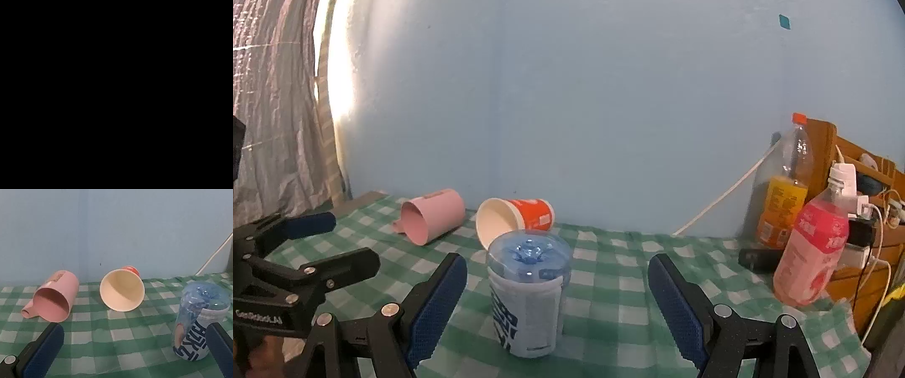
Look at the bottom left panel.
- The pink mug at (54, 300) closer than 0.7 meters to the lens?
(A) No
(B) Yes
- (B) Yes
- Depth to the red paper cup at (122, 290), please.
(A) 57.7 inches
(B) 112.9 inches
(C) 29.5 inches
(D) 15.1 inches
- (D) 15.1 inches
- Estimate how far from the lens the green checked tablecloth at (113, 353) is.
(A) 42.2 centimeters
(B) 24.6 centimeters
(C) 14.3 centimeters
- (B) 24.6 centimeters
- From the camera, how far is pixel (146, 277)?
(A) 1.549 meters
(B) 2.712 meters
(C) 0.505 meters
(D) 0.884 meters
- (C) 0.505 meters
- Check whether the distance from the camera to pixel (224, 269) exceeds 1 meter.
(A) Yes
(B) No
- (B) No
